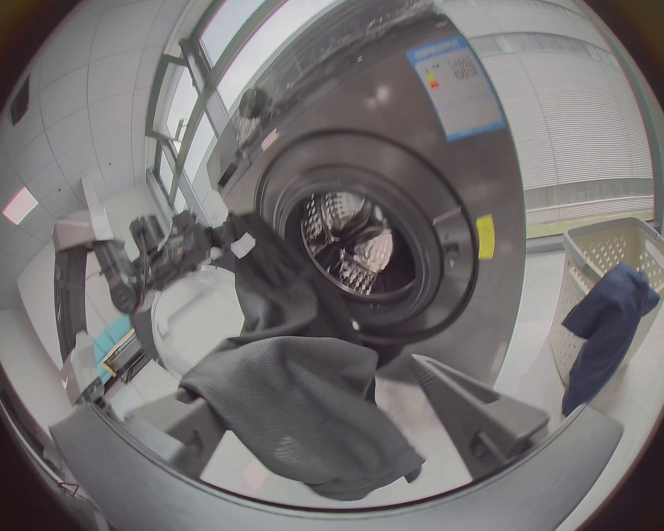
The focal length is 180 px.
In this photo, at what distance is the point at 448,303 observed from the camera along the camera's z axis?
0.255m

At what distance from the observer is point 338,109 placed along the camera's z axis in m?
0.178

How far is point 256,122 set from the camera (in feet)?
0.760

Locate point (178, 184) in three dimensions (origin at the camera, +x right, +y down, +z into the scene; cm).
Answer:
(-225.1, -116.0, 195.6)

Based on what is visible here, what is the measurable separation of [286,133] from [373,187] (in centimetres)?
15.6

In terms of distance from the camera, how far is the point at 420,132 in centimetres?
15.4

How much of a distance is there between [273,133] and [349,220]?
0.408 metres

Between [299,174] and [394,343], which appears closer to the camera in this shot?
[299,174]

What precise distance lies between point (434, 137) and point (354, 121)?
0.094 metres

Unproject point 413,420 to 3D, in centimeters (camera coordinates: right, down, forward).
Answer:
(22.0, 43.0, 37.0)

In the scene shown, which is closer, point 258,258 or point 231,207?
point 258,258

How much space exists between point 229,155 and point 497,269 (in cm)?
50.4

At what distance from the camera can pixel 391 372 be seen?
0.470 meters

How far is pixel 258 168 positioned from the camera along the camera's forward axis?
0.979 feet

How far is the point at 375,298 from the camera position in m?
0.438

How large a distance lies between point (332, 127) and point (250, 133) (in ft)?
0.524

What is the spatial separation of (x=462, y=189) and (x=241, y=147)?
0.362 metres

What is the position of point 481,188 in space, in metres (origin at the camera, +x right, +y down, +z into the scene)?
(0.160, -0.082, 0.151)

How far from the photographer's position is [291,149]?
24.8cm

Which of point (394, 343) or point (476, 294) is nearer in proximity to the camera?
point (476, 294)

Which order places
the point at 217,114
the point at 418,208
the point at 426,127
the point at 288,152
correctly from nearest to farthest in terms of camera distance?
the point at 426,127 → the point at 418,208 → the point at 288,152 → the point at 217,114

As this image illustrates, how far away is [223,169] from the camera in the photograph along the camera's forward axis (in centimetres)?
34.1

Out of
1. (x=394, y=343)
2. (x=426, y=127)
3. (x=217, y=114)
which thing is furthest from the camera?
(x=217, y=114)
